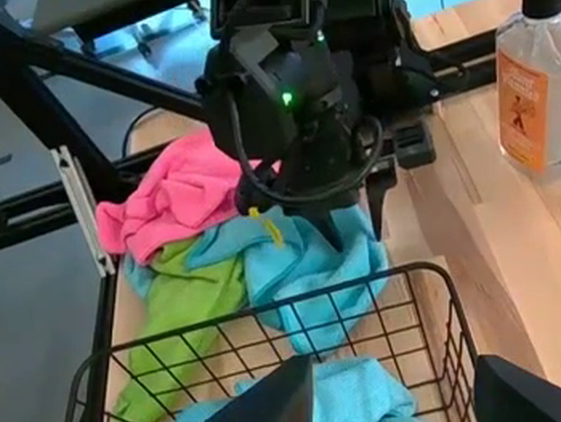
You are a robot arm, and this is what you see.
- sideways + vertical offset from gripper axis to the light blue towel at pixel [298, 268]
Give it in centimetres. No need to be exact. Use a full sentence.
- The alignment correction needed for the light blue towel at pixel [298, 268] in the tool frame is 6 centimetres left and 11 centimetres down.
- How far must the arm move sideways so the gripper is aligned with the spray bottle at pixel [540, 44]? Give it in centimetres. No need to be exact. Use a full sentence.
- The off-center distance of the spray bottle at pixel [540, 44] from the gripper centerline is 14 centimetres right.
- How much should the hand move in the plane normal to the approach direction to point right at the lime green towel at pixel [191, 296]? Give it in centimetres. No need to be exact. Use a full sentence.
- The sideways and vertical offset from the gripper's axis to the lime green towel at pixel [191, 296] is 17 centimetres left and 13 centimetres down.
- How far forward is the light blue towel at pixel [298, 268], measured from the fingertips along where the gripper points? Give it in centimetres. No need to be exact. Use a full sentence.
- The approach-axis offset between the TCP and the light blue towel at pixel [298, 268] is 39 centimetres.
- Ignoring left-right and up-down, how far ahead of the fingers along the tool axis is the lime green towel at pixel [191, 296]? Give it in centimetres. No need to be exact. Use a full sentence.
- For the fingertips to be even with the lime green towel at pixel [191, 296], the arm must advance 38 centimetres.
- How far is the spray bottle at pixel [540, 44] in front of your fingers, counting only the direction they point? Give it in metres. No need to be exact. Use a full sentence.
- Counting only the direction the gripper points, the spray bottle at pixel [540, 44] is ahead of the jaw tips by 0.37 metres.
